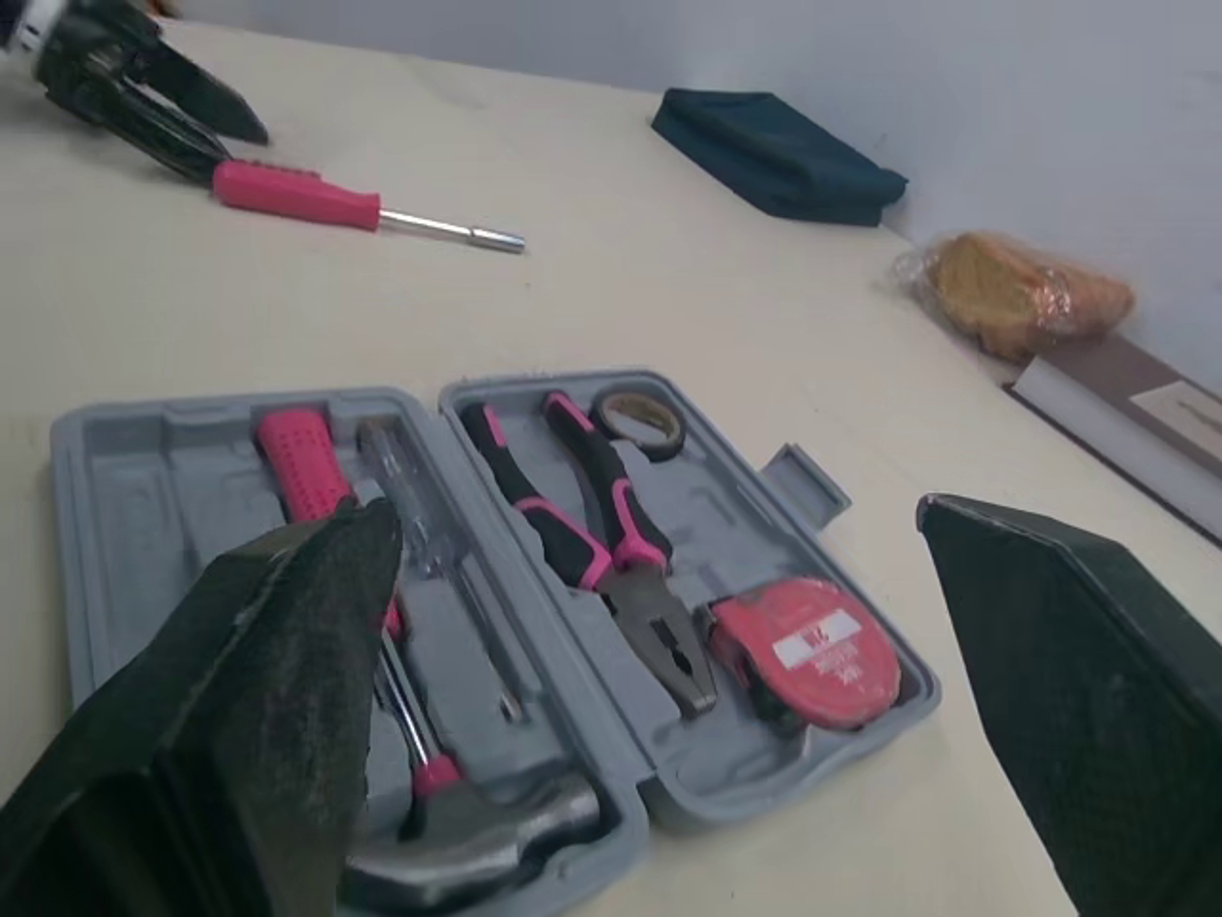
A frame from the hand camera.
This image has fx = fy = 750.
Q1. teleop here, will the tape measure near (808, 650) fit between the pads at 1 inch open?
A1. No

Q2. Depth estimate for the hammer near (464, 849), please. Give it in inches. Digits only.
A2. 7.0

